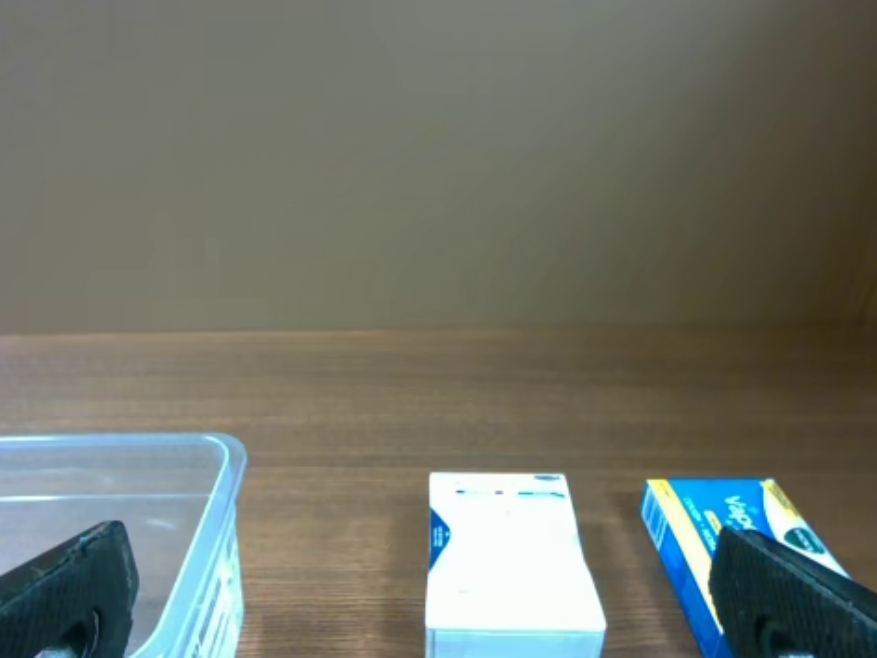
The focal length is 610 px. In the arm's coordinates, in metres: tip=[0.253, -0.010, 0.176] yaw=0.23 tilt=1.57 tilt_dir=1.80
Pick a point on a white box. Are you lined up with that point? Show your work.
White box: at (511, 569)
Going straight down, the gripper lands: below the picture
Gap right in the picture ≈ 0.036 m
Gap up in the picture ≈ 0.142 m
Picture right, in the arm's axes = (cos(yaw), sin(yaw)) = (cos(0.23), sin(0.23)) = (0.974, 0.228)
Picture up, in the arm's axes = (-sin(yaw), cos(yaw)) = (-0.228, 0.974)
Move = gap right × picture right + gap up × picture up = 0.036 × (0.974, 0.228) + 0.142 × (-0.228, 0.974) = (0.003, 0.147) m
Target = tip + move = (0.253, -0.010) + (0.003, 0.147) = (0.256, 0.137) m
Length of the move = √(0.003² + 0.147²) = 0.147 m
Lined up (within 0.02 m)? 0.147 ≥ 0.02, so no
